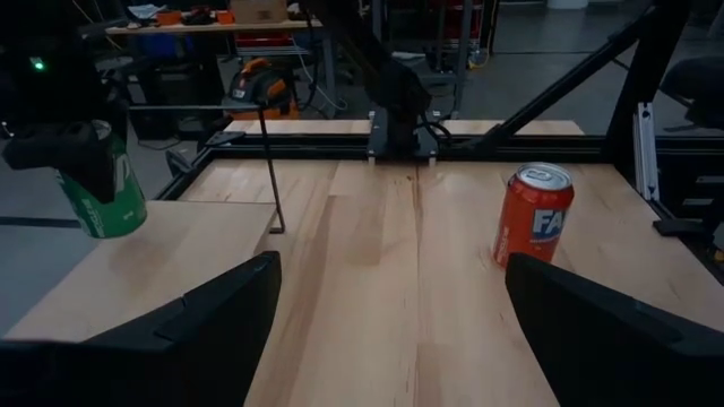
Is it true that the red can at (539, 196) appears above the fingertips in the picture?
yes
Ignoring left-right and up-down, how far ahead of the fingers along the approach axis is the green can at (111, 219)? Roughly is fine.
approx. 26 cm
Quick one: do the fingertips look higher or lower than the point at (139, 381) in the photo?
higher
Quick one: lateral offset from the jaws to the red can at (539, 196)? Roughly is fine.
16 cm to the right
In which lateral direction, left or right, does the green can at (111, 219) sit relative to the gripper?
left
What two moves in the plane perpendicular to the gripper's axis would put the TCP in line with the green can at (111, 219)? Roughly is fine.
28 cm to the left, 9 cm down
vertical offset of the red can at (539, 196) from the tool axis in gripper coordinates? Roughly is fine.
6 cm down
